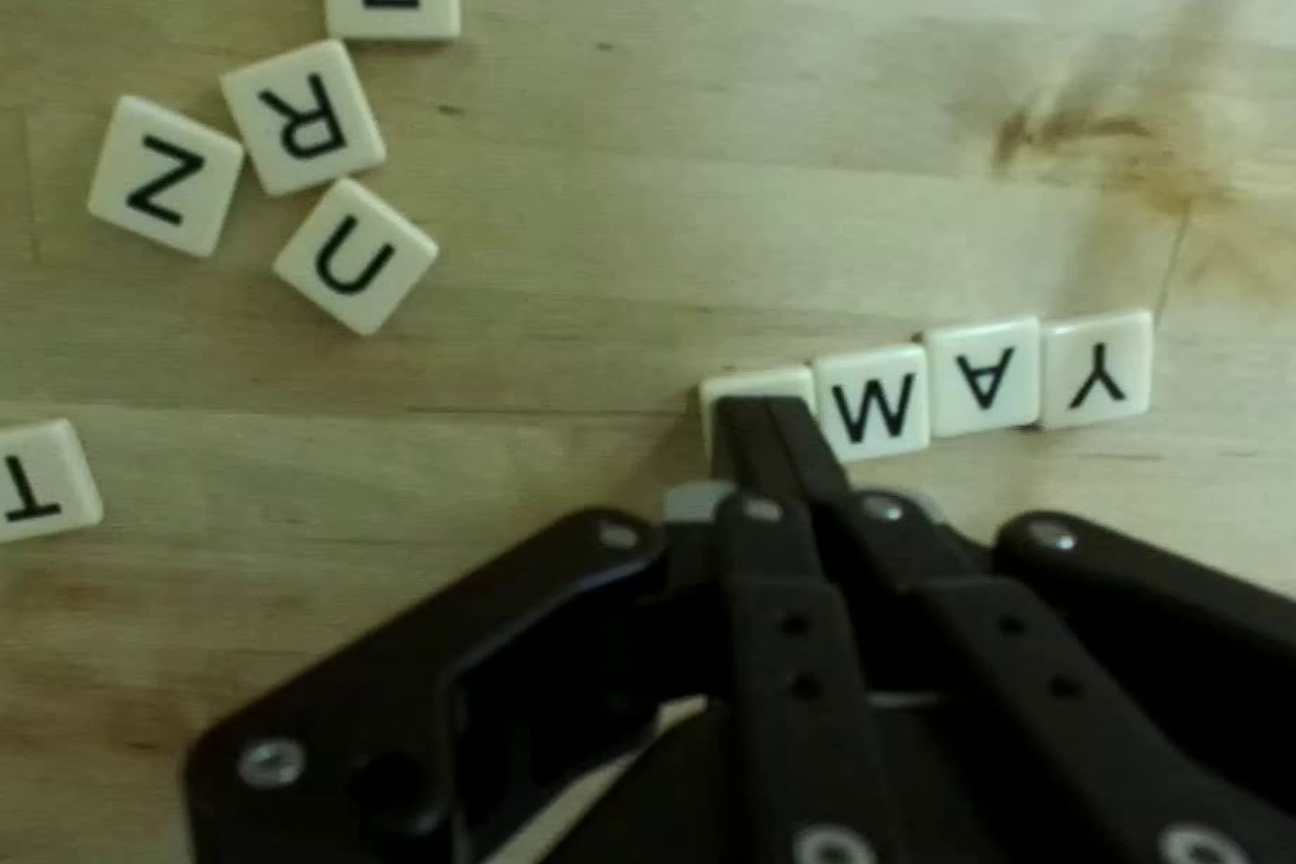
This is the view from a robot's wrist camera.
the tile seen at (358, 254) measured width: 18 millimetres
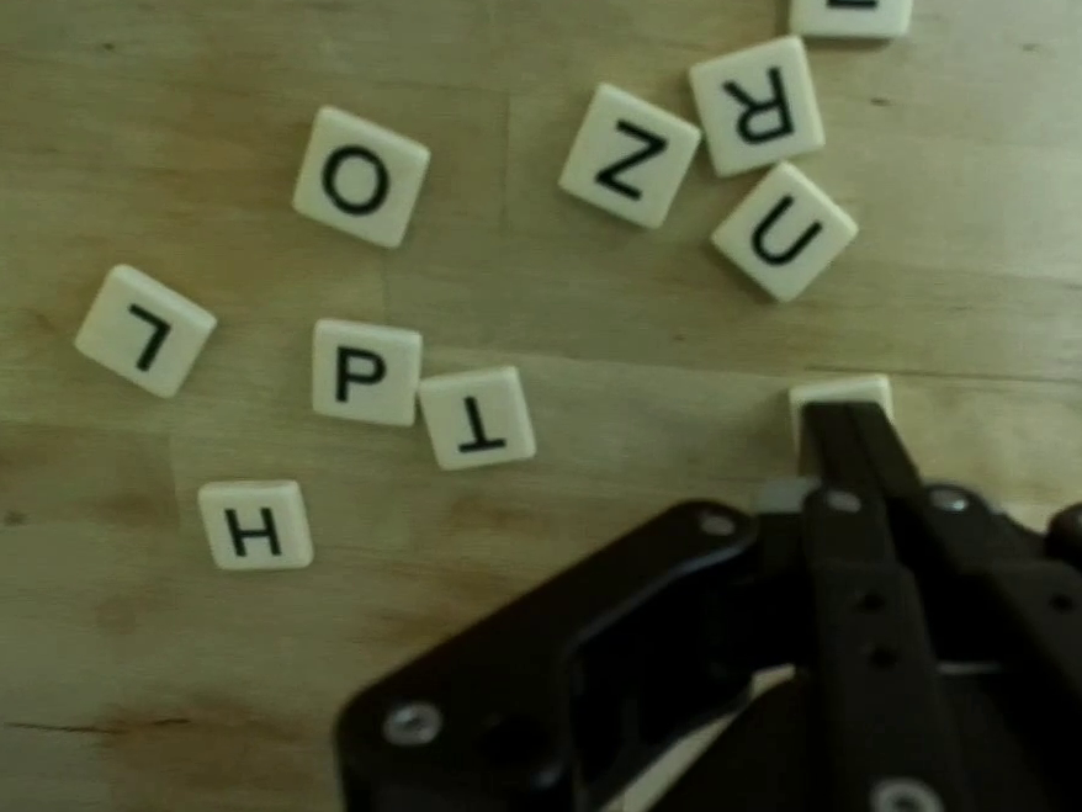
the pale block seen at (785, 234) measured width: 18 millimetres
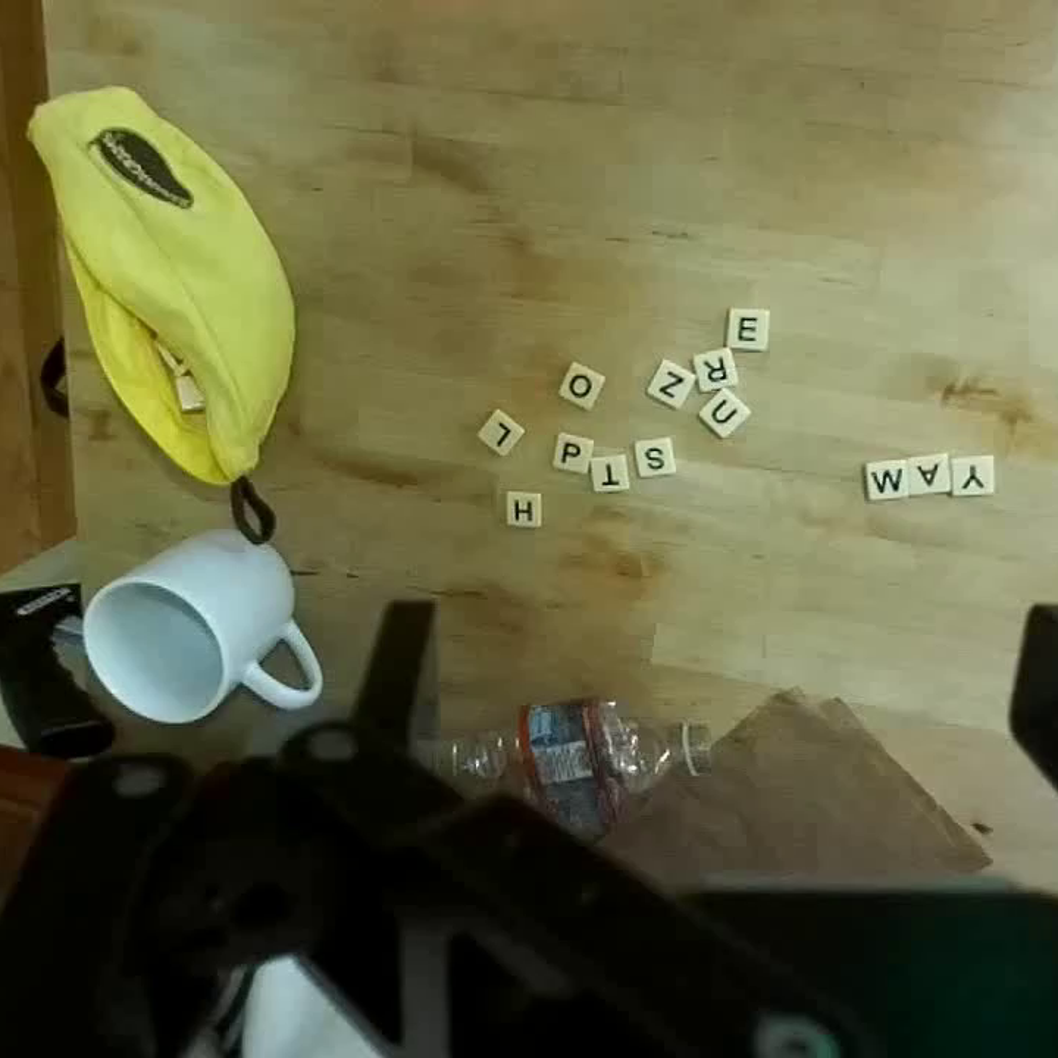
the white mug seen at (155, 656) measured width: 110 millimetres
